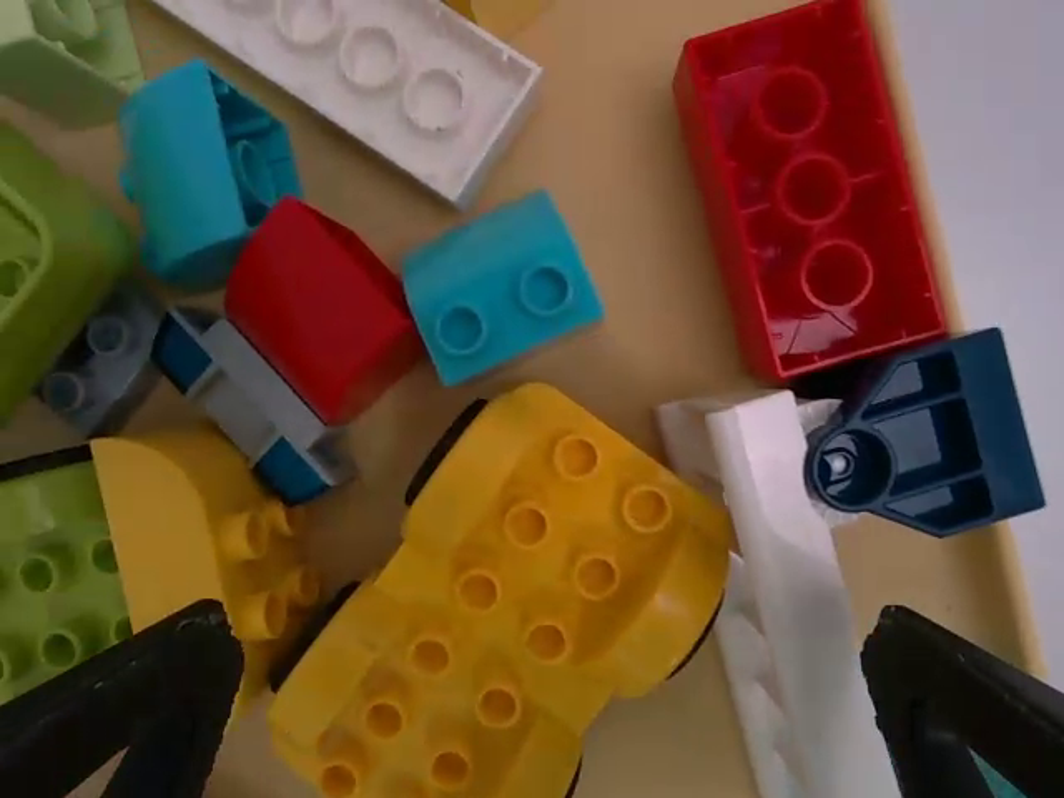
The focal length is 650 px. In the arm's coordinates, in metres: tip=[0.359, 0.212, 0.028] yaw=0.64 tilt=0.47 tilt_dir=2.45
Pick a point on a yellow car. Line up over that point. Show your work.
Yellow car: at (517, 582)
Where the gripper would land: (568, 583)
Offset right in the picture ~ -0.010 m
Offset up in the picture ~ 0.000 m
Picture right, in the arm's axes = (cos(yaw), sin(yaw)) = (cos(0.64), sin(0.64)) = (0.802, 0.597)
Picture up, in the arm's axes = (-sin(yaw), cos(yaw)) = (-0.597, 0.802)
Move = offset right * picture right + offset up * picture up = -0.010 * (0.802, 0.597) + 0.000 * (-0.597, 0.802) = (-0.008, -0.006) m
Target = tip + move = (0.359, 0.212) + (-0.008, -0.006) = (0.351, 0.206) m
Distance to move = sqrt((-0.008)**2 + (-0.006)**2) = 0.010 m
Lined up before moving (within 0.02 m)? 0.010 < 0.02, so yes
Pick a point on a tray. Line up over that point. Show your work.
Tray: at (640, 283)
Where the gripper would land: (568, 583)
Offset right in the picture ~ 0.014 m
Offset up in the picture ~ 0.061 m
Picture right, in the arm's axes = (cos(yaw), sin(yaw)) = (cos(0.64), sin(0.64)) = (0.802, 0.597)
Picture up, in the arm's axes = (-sin(yaw), cos(yaw)) = (-0.597, 0.802)
Move = offset right * picture right + offset up * picture up = 0.014 * (0.802, 0.597) + 0.061 * (-0.597, 0.802) = (-0.025, 0.057) m
Target = tip + move = (0.359, 0.212) + (-0.025, 0.057) = (0.334, 0.269) m
Distance to move = sqrt((-0.025)**2 + 0.057**2) = 0.062 m
Lined up before moving (within 0.02 m)? 0.062 >= 0.02, so no
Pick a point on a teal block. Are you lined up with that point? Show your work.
Teal block: at (502, 288)
Where the gripper would land: (568, 583)
Offset right in the picture ~ -0.011 m
Offset up in the picture ~ 0.056 m
Picture right, in the arm's axes = (cos(yaw), sin(yaw)) = (cos(0.64), sin(0.64)) = (0.802, 0.597)
Picture up, in the arm's axes = (-sin(yaw), cos(yaw)) = (-0.597, 0.802)
Move = offset right * picture right + offset up * picture up = -0.011 * (0.802, 0.597) + 0.056 * (-0.597, 0.802) = (-0.042, 0.038) m
Target = tip + move = (0.359, 0.212) + (-0.042, 0.038) = (0.317, 0.250) m
Distance to move = sqrt((-0.042)**2 + 0.038**2) = 0.057 m
Lined up (within 0.02 m)? 0.057 >= 0.02, so no
